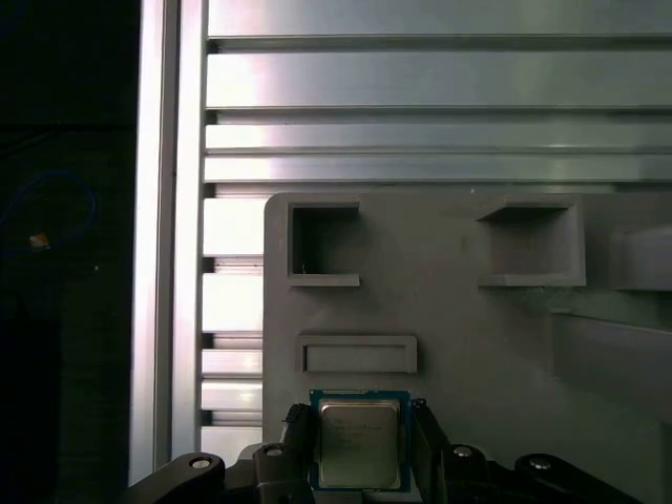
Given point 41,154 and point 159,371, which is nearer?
point 159,371

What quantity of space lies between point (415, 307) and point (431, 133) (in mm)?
93

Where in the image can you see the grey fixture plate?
(473,336)

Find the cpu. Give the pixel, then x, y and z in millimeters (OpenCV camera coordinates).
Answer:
[358,440], at (8, 64, 145)

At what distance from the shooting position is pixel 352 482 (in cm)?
14.5

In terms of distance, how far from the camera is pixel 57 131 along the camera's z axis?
43.12 inches

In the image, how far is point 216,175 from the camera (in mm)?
223

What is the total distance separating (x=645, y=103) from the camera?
219mm

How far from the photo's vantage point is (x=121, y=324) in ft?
3.517

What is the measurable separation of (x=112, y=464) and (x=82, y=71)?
103.8 cm

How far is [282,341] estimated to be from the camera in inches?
8.25

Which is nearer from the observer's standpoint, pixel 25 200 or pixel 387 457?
pixel 387 457

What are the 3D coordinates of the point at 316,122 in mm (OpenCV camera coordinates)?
(-11, -73, 224)

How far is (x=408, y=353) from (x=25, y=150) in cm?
129.7

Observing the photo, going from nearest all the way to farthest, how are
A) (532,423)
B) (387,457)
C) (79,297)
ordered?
1. (387,457)
2. (532,423)
3. (79,297)

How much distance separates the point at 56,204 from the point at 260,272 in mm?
1134

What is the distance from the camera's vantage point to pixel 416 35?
0.734ft

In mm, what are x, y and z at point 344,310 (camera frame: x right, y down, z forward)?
(4, 27, 210)

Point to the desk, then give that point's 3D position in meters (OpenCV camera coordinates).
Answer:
(420, 137), at (0.045, -0.064, 0.222)

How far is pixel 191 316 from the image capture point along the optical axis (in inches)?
8.61
